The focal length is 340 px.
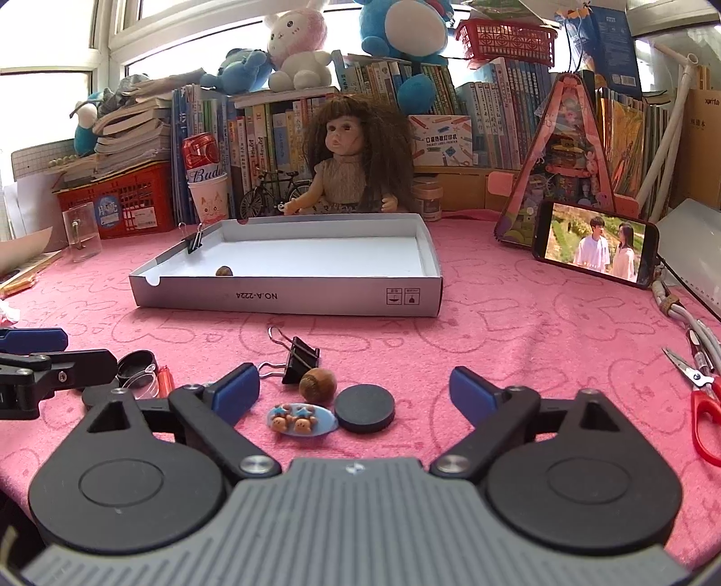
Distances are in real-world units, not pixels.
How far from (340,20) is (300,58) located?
6.62 inches

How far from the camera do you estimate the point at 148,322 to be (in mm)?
274

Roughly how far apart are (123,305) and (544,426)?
0.39 meters

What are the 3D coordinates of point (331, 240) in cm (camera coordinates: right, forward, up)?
(-3.5, 46.7, 6.5)

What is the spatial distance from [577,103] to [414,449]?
16.81 inches

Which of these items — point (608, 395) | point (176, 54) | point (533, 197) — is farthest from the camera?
point (176, 54)

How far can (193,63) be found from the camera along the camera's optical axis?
693mm

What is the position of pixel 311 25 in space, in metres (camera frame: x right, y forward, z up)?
(-0.097, 0.554, 0.560)

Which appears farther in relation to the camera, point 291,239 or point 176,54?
point 176,54

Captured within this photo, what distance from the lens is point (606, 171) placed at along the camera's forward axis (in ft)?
1.04

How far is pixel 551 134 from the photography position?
1.130ft

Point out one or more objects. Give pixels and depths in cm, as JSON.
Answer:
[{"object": "black binder clip", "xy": [299, 355], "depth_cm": 21.4}, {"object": "doll", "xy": [352, 166], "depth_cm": 51.6}, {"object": "blue hair clip", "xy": [303, 419], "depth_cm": 16.0}, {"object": "phone", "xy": [594, 248], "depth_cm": 33.4}, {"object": "brown nut", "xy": [317, 383], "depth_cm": 18.2}, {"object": "black disc", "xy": [365, 408], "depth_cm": 17.4}]

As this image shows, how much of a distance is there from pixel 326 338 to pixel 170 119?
0.64 m

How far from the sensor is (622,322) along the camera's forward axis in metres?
0.24

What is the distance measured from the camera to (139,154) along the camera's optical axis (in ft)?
1.83

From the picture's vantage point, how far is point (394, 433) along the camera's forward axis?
166 mm

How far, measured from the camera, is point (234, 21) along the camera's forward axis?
2.066 feet

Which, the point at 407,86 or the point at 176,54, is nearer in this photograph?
the point at 407,86
